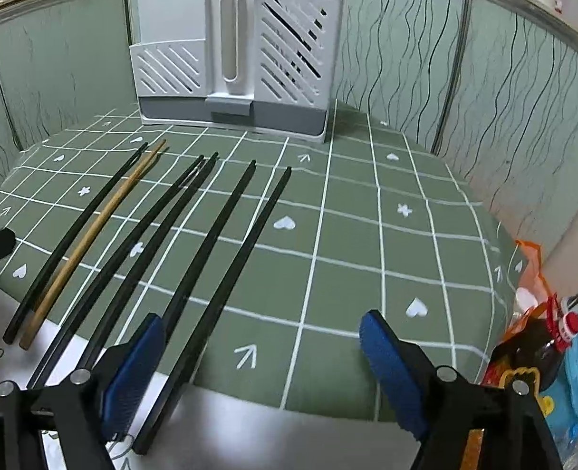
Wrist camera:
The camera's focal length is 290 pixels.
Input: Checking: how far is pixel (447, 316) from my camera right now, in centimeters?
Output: Approx. 16.7 cm
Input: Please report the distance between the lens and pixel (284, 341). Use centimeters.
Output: Approx. 15.2 cm
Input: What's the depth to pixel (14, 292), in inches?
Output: Approx. 5.7 in
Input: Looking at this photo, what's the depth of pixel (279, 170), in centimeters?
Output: Approx. 26.3 cm
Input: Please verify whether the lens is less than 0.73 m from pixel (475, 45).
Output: Yes
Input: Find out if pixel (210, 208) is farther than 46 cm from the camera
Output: No
